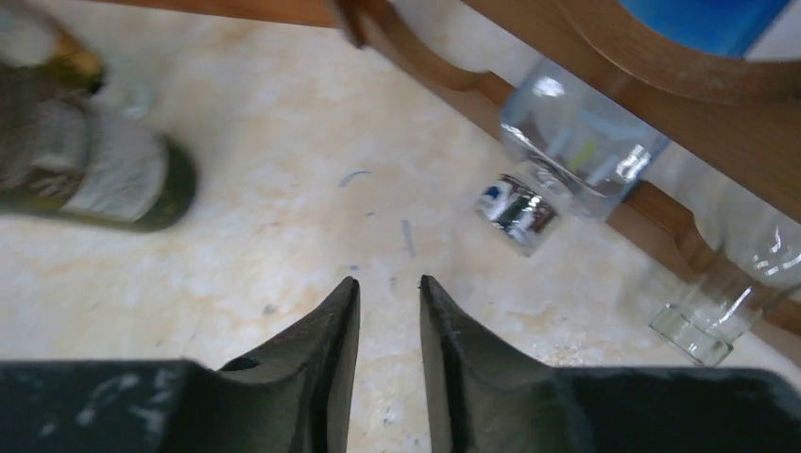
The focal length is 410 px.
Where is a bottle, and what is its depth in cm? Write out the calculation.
Pixel: (90, 170)
Opposite edges: (84, 221), (100, 107)
Span in the image = √((100 - 84)² + (221 - 107)²) = 115 px
Physical span ≈ 6.3 cm
Distance from the camera = focal length × physical span / span in the image = 410 × 6.3 / 115 = 22.5 cm
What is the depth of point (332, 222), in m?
0.265
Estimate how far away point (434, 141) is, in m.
0.258
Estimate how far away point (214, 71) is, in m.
0.299
